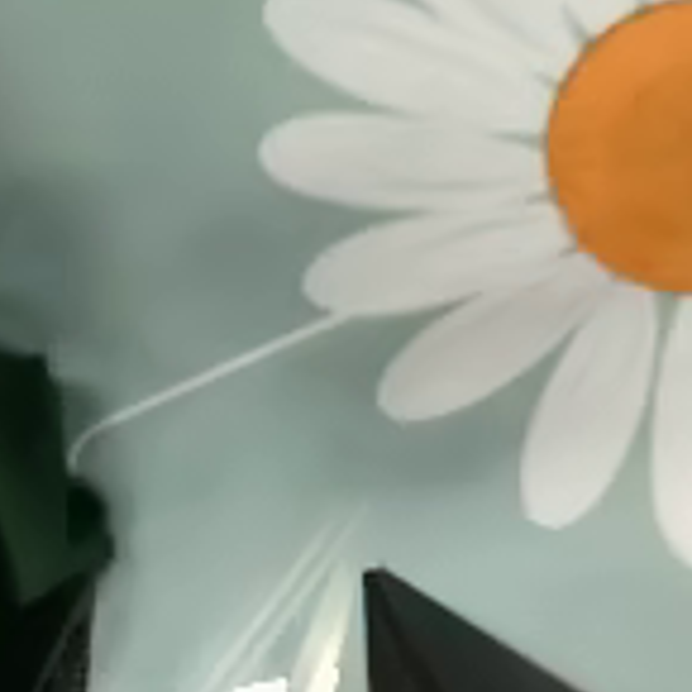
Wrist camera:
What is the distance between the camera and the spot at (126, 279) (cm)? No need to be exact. Roughly 19cm.
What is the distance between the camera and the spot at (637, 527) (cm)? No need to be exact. Roughly 19cm.
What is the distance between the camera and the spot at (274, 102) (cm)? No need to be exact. Roughly 17cm.
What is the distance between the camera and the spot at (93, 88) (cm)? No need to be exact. Roughly 18cm.
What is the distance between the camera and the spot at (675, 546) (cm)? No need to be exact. Roughly 19cm.
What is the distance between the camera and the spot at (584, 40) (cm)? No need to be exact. Roughly 15cm.
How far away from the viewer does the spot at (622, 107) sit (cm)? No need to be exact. Roughly 15cm.
